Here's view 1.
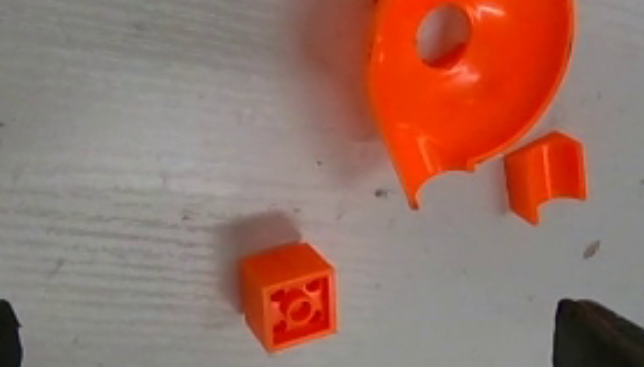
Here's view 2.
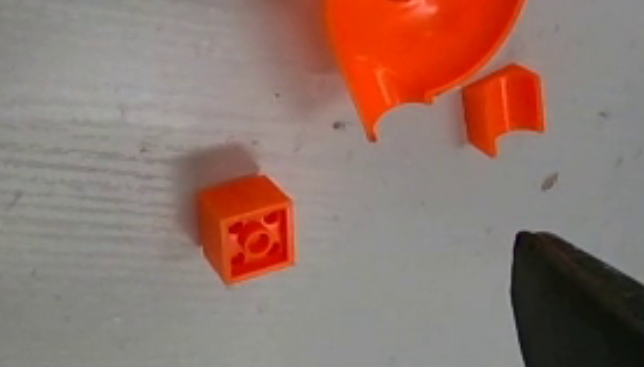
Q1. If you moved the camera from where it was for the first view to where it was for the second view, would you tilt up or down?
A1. down

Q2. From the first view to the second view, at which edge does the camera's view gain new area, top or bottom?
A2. bottom

